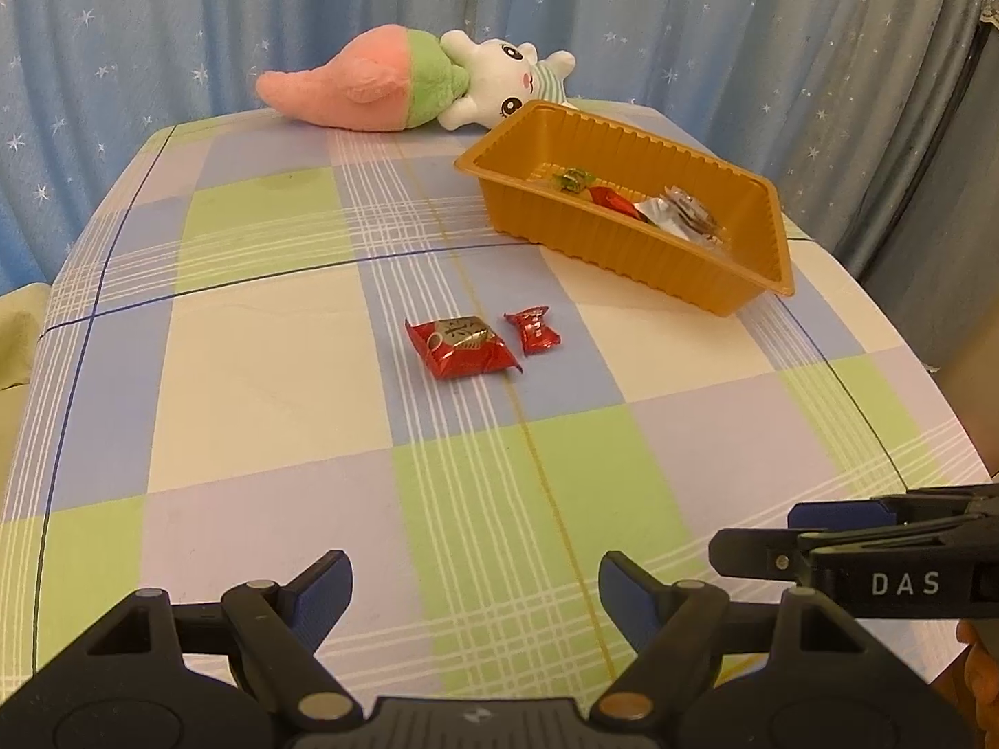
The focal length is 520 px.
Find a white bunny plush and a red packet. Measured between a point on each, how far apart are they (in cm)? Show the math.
White bunny plush: at (510, 75), depth: about 49.1 cm
Red packet: at (456, 348), depth: about 29.3 cm
Difference in the image plane: about 37.2 cm
Depth difference = 49.1 - 29.3 = 19.8 cm
Total distance = sqrt(difference in the image plane^2 + depth difference^2) = sqrt(37.2^2 + 19.8^2) = 42.1 cm
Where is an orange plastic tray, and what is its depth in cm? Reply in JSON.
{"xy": [541, 141], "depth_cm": 48.0}
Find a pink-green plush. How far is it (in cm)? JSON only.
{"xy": [392, 79], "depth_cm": 43.3}
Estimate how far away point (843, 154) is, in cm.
93.3
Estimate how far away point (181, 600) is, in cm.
22.2
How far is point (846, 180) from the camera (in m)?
0.974
